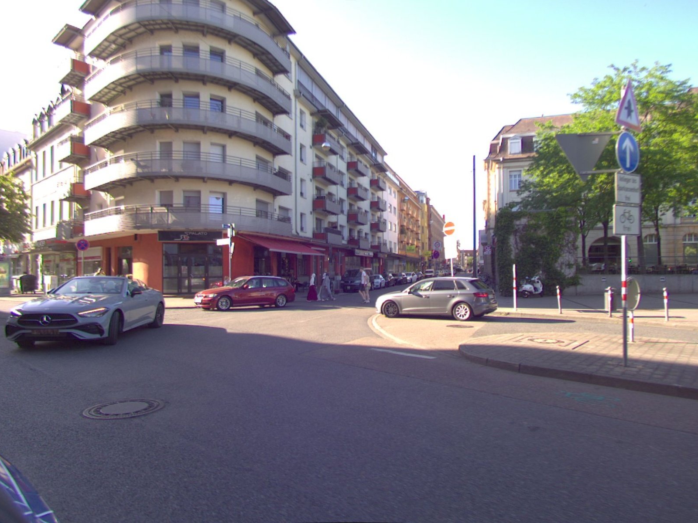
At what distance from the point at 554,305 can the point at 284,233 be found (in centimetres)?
1736

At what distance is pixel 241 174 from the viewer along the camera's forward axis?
2543cm

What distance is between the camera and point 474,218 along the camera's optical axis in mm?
35756

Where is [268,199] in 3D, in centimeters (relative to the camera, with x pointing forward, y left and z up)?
(2989, 551, 411)

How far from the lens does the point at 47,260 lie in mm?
38007

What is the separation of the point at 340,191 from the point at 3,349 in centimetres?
3905

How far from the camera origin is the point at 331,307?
1856 centimetres

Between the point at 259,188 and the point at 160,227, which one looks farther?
the point at 259,188

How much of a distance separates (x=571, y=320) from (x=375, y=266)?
55.8 m

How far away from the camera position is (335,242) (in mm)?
39353

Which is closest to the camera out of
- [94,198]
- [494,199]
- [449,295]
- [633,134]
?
[633,134]

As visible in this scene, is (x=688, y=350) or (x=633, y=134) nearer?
(x=633, y=134)

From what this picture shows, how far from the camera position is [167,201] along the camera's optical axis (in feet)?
84.0

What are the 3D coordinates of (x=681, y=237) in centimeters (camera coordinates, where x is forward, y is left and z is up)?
(5615, -4330, 304)

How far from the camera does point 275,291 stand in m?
19.3

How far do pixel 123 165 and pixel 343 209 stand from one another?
2573cm

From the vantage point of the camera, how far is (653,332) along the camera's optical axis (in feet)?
33.7

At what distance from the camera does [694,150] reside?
2408cm

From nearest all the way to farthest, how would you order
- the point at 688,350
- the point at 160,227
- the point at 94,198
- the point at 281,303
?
1. the point at 688,350
2. the point at 281,303
3. the point at 160,227
4. the point at 94,198

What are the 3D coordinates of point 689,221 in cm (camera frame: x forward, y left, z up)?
(5604, -4432, 504)

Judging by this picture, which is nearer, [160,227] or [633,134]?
[633,134]

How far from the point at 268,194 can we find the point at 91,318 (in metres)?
22.0

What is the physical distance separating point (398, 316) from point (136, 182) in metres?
19.0
